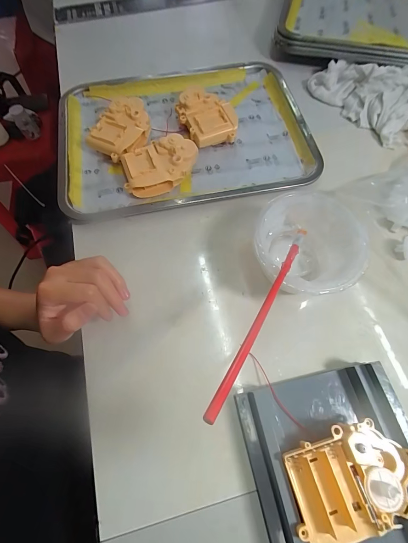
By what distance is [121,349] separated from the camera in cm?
29.0

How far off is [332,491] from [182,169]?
1.182 ft

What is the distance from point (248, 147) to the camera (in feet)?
1.310

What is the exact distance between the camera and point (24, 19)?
96.4cm

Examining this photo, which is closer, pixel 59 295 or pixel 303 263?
pixel 59 295

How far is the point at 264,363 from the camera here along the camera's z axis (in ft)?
0.958

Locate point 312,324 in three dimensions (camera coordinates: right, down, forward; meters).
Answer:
(0.123, 0.060, 0.306)

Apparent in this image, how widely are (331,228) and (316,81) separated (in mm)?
288

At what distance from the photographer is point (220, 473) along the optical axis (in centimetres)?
25.4

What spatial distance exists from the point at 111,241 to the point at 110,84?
0.275 metres

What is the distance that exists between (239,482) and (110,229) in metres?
0.307

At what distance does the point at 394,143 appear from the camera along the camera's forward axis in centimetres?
40.0

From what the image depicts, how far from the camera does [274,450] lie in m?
0.229

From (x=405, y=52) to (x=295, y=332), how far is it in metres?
0.472

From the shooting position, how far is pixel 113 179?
1.233 feet

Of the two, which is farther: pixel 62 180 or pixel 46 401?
pixel 46 401

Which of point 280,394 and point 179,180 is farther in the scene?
point 179,180

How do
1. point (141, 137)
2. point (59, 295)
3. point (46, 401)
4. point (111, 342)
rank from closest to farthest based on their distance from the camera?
1. point (59, 295)
2. point (111, 342)
3. point (141, 137)
4. point (46, 401)

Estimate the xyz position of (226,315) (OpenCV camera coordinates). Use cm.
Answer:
(2.6, 5.0, 31.2)

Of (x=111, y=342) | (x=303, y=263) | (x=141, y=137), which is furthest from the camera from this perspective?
(x=141, y=137)

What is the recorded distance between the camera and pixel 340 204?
30.1 centimetres

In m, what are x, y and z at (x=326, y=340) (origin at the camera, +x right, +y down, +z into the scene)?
(0.134, 0.076, 0.297)

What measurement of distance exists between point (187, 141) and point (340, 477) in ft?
1.272
